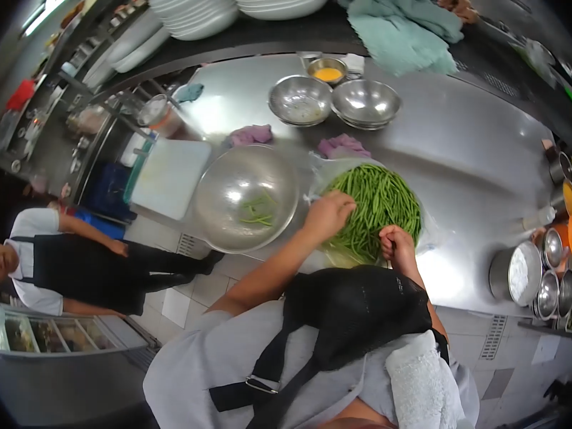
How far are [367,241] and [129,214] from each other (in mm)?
2581

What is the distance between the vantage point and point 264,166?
0.743 m

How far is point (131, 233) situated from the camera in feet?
7.245

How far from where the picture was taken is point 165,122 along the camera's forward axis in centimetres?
96.4

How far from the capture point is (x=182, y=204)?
0.849 metres

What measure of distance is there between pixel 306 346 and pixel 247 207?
60.0 cm

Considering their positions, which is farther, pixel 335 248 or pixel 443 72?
pixel 335 248

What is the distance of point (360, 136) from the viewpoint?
2.750 ft

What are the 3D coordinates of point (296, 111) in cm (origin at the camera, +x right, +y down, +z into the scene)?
(4.0, -39.4, 78.3)

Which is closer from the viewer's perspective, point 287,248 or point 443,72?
point 443,72

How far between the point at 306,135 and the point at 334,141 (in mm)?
428

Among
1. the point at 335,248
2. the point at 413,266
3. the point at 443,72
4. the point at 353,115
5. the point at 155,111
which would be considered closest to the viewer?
the point at 443,72

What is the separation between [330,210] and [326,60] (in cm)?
72.5

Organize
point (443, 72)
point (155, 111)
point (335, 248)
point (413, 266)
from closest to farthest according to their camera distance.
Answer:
point (443, 72) → point (413, 266) → point (335, 248) → point (155, 111)

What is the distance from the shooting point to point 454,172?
644 mm

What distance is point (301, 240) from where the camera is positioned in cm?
45.9

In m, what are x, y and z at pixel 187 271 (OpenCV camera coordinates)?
(-0.794, 0.462, 1.618)

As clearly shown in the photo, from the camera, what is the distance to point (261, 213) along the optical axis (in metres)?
0.744

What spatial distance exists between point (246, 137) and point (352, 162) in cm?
44.4

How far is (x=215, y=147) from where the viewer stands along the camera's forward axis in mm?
854

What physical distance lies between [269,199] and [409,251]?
47.5 cm

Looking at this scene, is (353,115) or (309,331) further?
(353,115)

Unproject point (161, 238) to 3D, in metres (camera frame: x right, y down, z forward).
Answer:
(-1.245, 0.233, 1.957)
